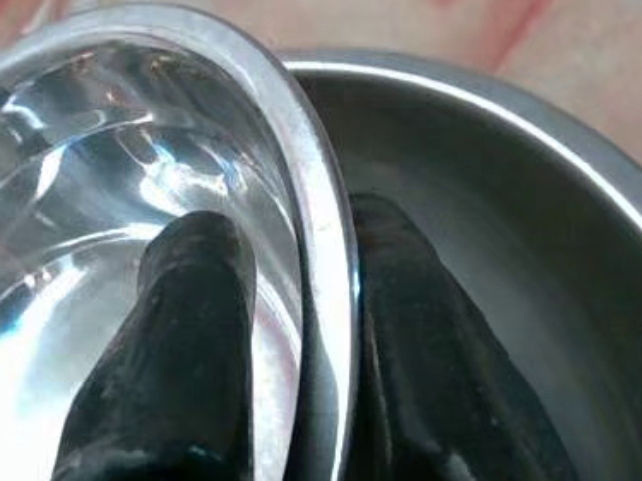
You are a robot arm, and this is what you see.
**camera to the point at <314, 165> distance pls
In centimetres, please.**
Estimated at 8.4 centimetres.

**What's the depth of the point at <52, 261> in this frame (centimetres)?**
It's about 15.4 centimetres away.

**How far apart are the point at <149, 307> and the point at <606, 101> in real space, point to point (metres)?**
0.098 metres or so.

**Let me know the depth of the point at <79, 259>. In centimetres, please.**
15.3 centimetres from the camera.

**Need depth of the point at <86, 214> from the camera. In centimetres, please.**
15.0 centimetres from the camera.

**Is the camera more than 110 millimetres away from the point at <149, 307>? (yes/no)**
No

